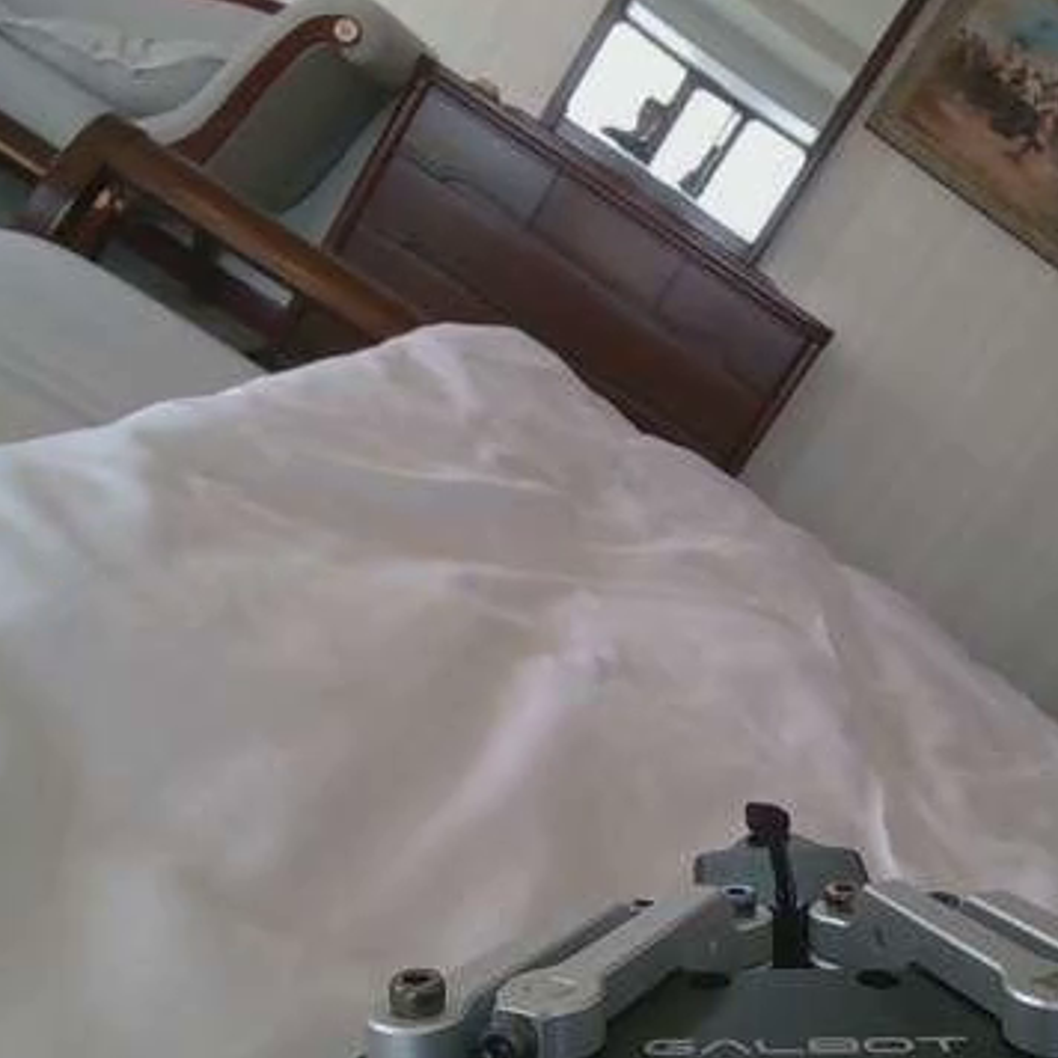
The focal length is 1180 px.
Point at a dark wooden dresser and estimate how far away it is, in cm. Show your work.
Pixel: (485, 221)
Endpoints: (376, 152), (777, 412)
Span in pixels = √((777 - 376)² + (412 - 152)²) = 478 px
Actual span ≈ 112.8 cm
Depth = focal length × actual span / span in pixels = 1180 × 112.8 / 478 = 278.5 cm
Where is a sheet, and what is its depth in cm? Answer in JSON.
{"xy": [176, 720], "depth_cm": 34.4}
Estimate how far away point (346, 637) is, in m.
0.458
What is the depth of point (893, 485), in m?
3.475
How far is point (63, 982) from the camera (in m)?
0.247
